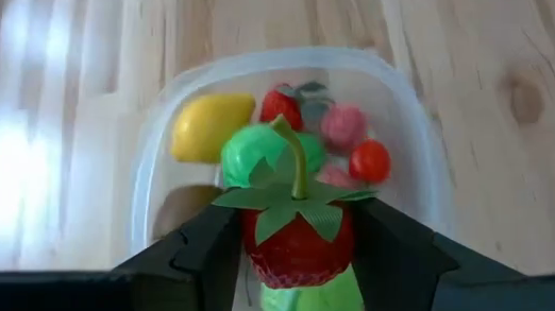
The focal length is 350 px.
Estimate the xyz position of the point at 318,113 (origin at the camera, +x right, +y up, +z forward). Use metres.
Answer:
(0.025, 0.027, 0.215)

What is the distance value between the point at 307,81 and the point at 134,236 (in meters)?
0.171

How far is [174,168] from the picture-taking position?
0.258 meters

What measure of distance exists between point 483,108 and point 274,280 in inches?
7.27

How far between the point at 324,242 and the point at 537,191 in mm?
171

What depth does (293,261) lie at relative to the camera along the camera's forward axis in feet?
0.277

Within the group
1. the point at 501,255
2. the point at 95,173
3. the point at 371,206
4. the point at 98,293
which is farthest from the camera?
the point at 95,173

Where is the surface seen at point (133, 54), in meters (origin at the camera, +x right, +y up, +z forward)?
(-0.127, 0.089, 0.296)

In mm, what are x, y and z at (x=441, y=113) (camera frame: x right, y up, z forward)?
(103, 27, 216)

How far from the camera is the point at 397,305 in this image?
7.4 cm

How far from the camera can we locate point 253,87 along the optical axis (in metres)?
0.256

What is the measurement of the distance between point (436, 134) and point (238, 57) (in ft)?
0.500

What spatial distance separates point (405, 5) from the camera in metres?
0.240

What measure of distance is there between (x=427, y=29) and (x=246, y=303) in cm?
21.6

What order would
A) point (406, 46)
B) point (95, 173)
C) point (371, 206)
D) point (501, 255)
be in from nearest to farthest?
1. point (371, 206)
2. point (501, 255)
3. point (406, 46)
4. point (95, 173)

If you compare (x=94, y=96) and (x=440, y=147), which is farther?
(x=94, y=96)

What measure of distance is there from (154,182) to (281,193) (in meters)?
0.189

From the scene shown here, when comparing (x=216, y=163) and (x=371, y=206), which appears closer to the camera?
(x=371, y=206)

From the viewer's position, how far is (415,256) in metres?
0.066

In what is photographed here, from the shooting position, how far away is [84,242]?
10.41 inches

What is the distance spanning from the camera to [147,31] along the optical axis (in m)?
0.298

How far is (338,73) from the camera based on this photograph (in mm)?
240

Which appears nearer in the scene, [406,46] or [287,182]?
[287,182]
